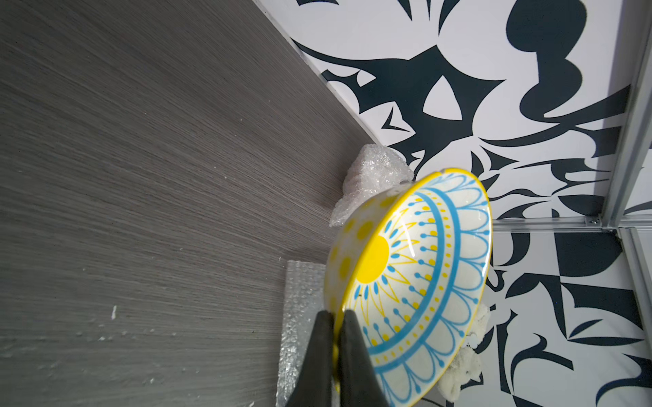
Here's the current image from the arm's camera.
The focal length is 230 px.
| farther from viewpoint the spot at pixel (519, 240) vs the spot at pixel (398, 341) | The spot at pixel (519, 240). |
| the spot at pixel (179, 135) distance to camera | 23 cm. |
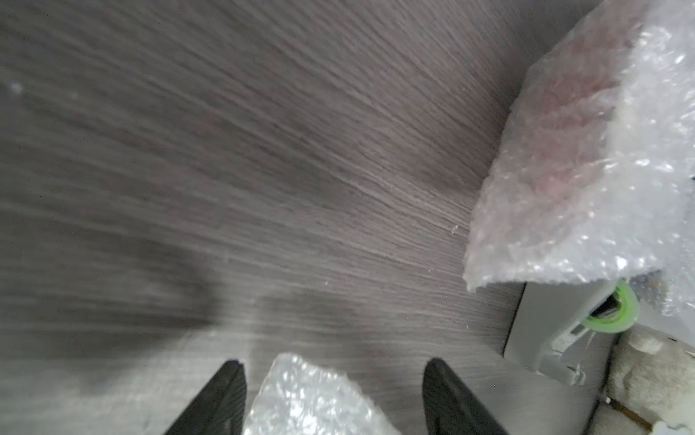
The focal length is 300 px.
| farther from viewpoint the spot at pixel (351, 399) vs the spot at pixel (305, 341) | The spot at pixel (351, 399). |
| the spot at pixel (44, 327) distance to camera | 7 cm. |
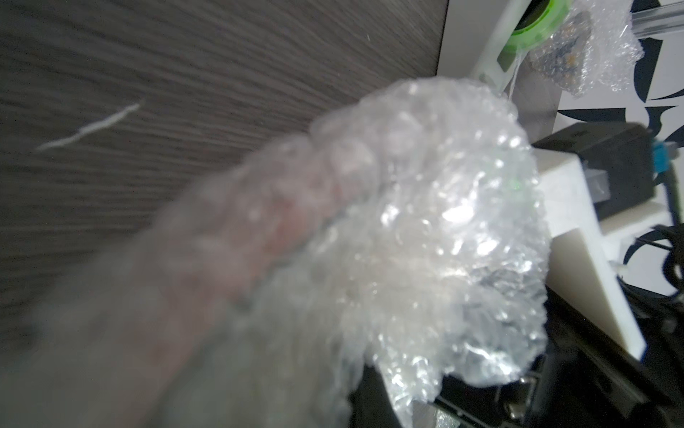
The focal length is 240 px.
| farther from viewpoint the spot at pixel (145, 35) vs the spot at pixel (484, 22) | The spot at pixel (484, 22). |
| the spot at pixel (269, 55) distance to camera | 9 cm. |
